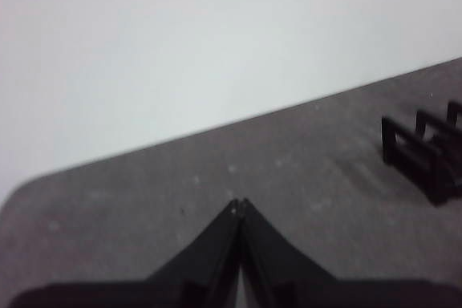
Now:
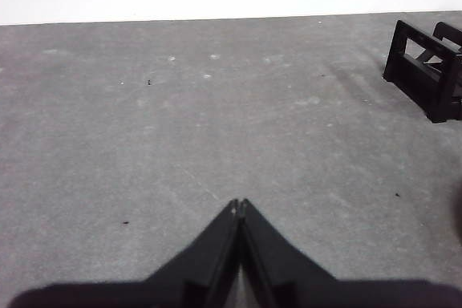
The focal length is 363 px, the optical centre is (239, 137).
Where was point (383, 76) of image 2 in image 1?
[383, 160]
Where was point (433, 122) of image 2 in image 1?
[435, 206]
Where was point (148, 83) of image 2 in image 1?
[181, 212]
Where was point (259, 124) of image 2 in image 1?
hidden
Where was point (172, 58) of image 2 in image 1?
[197, 178]
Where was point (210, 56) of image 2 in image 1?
[229, 169]
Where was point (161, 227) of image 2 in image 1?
out of view
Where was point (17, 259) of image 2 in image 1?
out of view
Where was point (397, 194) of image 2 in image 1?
hidden
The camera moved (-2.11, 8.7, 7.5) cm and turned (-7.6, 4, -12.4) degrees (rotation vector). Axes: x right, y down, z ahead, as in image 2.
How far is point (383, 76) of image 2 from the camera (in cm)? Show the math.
Same point in image 1: (383, 160)
Lens distortion: small
Without the rotation = (383, 160) rotated by (7.6, -4, 12.4) degrees = (351, 139)
Disparity in y = 139 - 76 = 63 px
Pixels from centre = 139 - 137 = 2 px
Depth = (focal length · move down - pixels from centre · move ahead) / disparity = (363 · 8.7 - 2 · 7.5) / 63 = (3158.1 - 15) / 63 = 3143.1 / 63 = 49.9 cm
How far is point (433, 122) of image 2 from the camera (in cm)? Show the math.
Same point in image 1: (435, 206)
Lens distortion: small
Without the rotation = (435, 206) rotated by (7.6, -4, 12.4) degrees = (387, 191)
Disparity in y = 191 - 122 = 69 px
Pixels from centre = 191 - 137 = 54 px
Depth = (focal length · move down - pixels from centre · move ahead) / disparity = (363 · 8.7 - 54 · 7.5) / 69 = (3158.1 - 405) / 69 = 2753.1 / 69 = 39.9 cm
